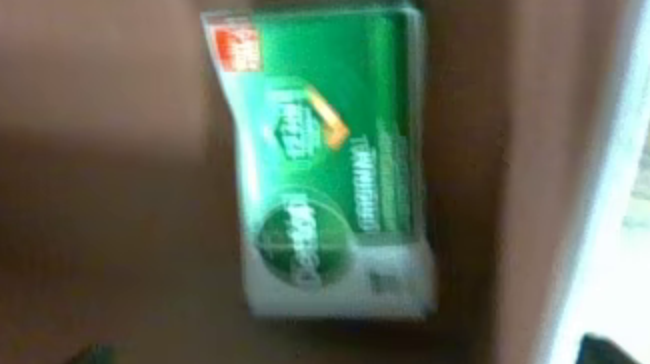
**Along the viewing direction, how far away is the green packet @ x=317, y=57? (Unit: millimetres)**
Depth: 165 millimetres.

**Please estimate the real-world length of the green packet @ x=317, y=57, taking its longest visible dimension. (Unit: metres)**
Looks like 0.091 metres.

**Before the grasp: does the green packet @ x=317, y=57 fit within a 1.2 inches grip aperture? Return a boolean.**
False

